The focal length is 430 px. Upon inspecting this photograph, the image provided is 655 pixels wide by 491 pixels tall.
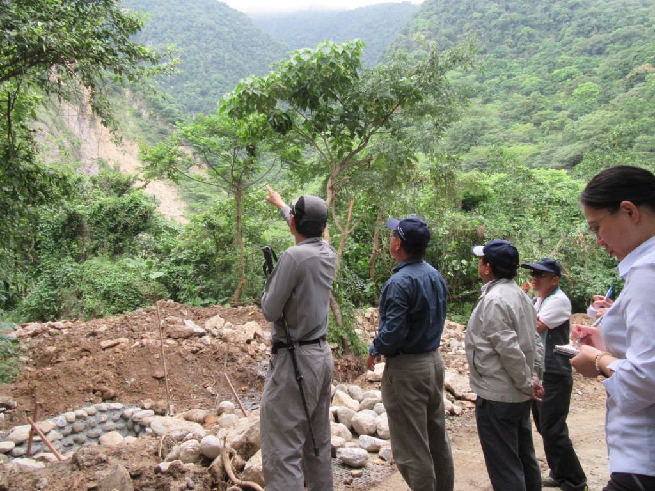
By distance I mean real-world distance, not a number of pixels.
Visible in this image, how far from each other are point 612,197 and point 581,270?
9277mm

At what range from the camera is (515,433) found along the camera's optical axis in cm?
255

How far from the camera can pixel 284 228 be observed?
1074 cm

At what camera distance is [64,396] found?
208 inches

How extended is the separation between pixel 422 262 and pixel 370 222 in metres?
7.59

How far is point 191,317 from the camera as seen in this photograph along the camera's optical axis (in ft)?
26.3

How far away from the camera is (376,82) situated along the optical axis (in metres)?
5.82

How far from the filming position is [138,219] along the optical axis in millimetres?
14719

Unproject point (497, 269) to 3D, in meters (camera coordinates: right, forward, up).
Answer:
(1.09, 2.74, -0.15)

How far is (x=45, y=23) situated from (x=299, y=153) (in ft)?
13.7

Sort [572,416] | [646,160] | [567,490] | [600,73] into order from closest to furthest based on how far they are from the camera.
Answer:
[567,490] → [572,416] → [646,160] → [600,73]

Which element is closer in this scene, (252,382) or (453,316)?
(252,382)

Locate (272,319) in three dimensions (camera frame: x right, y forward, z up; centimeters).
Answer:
(-30, 234, -41)

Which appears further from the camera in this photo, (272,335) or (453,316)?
(453,316)

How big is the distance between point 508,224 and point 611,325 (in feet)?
31.3

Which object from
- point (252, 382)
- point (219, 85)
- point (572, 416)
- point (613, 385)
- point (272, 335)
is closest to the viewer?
point (613, 385)

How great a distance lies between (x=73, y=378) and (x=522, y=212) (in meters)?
9.89

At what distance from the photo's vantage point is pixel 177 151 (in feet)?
29.0

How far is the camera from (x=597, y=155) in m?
13.8

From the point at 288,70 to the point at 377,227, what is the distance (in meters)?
4.24

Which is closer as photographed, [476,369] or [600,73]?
[476,369]

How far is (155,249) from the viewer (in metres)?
14.5

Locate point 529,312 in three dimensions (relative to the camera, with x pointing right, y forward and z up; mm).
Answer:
(1262, 2682, -422)
